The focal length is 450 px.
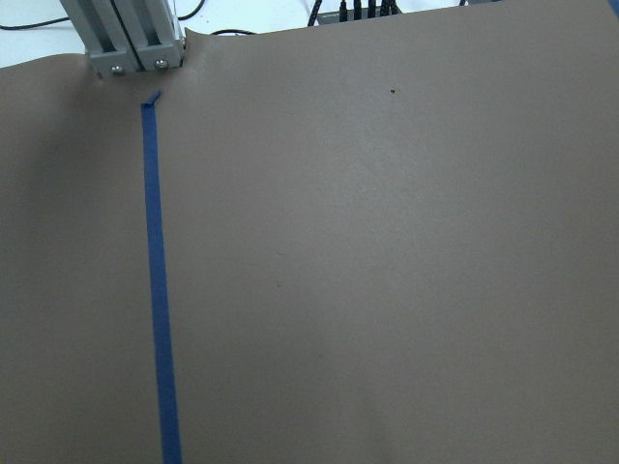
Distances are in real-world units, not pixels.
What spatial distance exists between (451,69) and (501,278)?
176mm

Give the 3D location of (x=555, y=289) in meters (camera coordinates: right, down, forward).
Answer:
(0.154, 0.037, 0.282)

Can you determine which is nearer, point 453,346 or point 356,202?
point 453,346

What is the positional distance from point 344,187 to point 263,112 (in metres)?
0.087

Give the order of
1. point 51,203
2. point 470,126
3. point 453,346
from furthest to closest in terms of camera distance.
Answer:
point 470,126 > point 51,203 > point 453,346

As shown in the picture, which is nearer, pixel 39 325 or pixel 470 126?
pixel 39 325

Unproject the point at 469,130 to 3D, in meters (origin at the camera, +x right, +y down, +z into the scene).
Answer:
(0.118, -0.075, 0.333)

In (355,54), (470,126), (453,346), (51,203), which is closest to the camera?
(453,346)

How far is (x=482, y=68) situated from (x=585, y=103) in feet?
0.272

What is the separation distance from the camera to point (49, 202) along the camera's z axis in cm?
30.4

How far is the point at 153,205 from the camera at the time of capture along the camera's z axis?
30.4 centimetres

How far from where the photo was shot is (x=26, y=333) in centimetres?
26.8

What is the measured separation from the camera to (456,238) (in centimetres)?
29.6

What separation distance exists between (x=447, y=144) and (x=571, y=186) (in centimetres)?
9.0

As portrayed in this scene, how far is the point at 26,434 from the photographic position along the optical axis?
9.60 inches

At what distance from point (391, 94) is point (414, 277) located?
0.149 m

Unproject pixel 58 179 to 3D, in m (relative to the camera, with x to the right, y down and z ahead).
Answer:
(-0.176, -0.036, 0.311)

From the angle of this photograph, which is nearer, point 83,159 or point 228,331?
point 228,331

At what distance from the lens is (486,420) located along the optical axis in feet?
0.822

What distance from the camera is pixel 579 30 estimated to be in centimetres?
37.6

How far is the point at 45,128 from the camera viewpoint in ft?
1.077

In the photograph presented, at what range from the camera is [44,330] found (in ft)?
0.882

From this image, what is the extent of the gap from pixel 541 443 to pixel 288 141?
0.806ft
